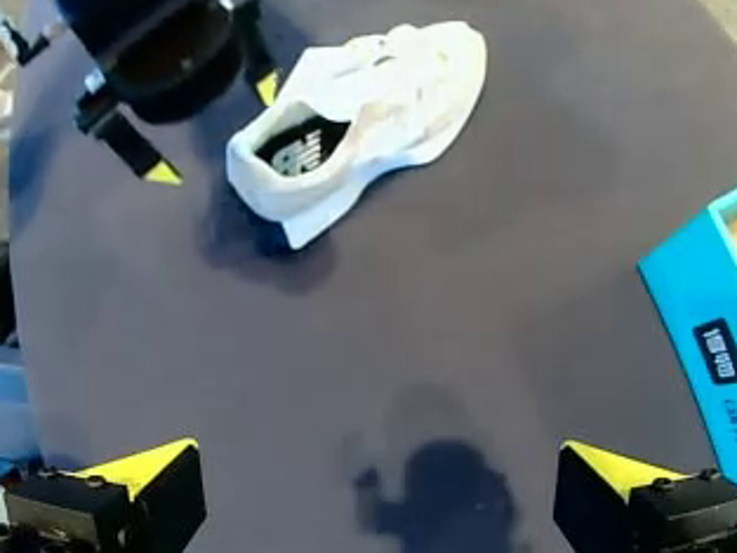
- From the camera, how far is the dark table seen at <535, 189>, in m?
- 0.452 m
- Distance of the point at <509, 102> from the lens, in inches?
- 18.9 in
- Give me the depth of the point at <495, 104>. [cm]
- 48.1 cm
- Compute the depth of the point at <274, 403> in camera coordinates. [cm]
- 42.7 cm
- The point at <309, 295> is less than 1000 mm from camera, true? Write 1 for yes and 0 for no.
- 1
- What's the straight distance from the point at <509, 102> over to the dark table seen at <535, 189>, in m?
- 0.103 m
